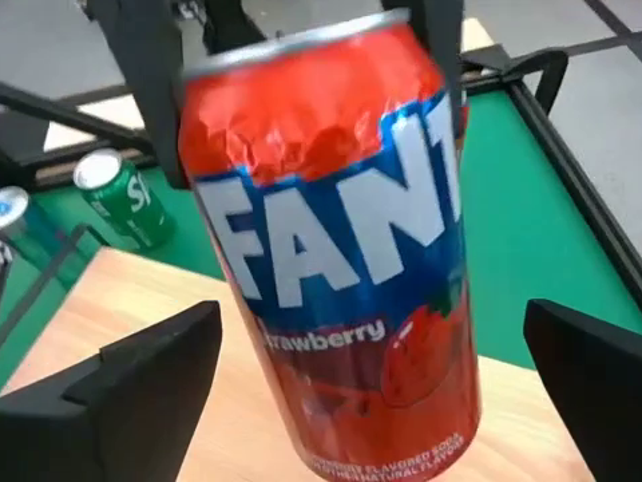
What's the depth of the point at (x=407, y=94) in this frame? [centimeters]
Somewhere near 8.9 centimeters.
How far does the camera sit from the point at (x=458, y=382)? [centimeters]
Somewhere near 11.4 centimeters.
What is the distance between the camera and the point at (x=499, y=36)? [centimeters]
The camera is 200.5 centimeters from the point at (x=499, y=36).
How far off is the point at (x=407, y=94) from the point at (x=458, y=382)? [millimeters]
That's roughly 75 millimeters.
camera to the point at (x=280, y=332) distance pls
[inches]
I'd estimate 4.0 inches.
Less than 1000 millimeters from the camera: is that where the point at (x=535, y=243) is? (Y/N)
Y
